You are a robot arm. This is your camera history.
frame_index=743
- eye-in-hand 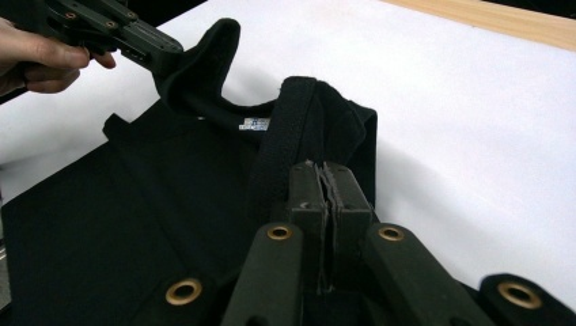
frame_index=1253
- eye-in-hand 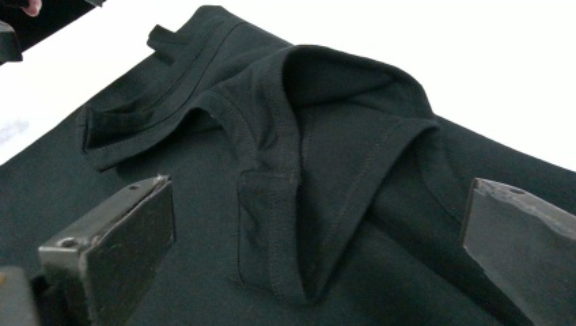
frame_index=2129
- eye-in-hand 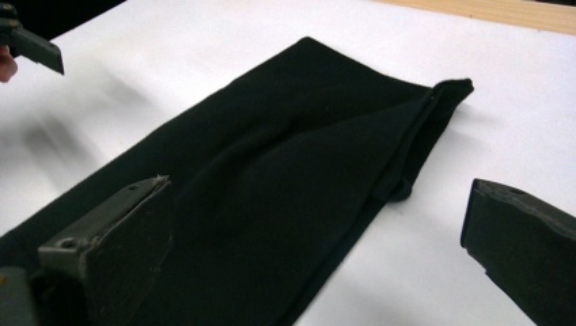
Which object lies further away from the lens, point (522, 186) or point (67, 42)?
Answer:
point (67, 42)
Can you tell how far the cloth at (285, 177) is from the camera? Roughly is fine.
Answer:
around 22 centimetres
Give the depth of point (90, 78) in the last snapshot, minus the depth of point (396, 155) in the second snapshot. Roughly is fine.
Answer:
22 centimetres
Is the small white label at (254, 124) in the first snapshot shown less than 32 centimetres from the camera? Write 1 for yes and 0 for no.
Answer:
1
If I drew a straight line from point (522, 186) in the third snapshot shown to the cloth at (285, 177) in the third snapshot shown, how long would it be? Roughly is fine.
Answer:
around 15 centimetres
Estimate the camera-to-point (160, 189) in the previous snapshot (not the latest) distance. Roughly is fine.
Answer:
around 8 centimetres
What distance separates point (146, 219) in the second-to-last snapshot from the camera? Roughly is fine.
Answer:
around 7 centimetres
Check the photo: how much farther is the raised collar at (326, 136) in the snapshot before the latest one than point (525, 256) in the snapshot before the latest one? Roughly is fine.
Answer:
around 13 centimetres
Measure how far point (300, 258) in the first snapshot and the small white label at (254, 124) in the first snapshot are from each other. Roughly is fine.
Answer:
around 15 centimetres
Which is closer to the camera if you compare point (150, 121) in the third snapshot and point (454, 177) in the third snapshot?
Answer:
point (454, 177) in the third snapshot
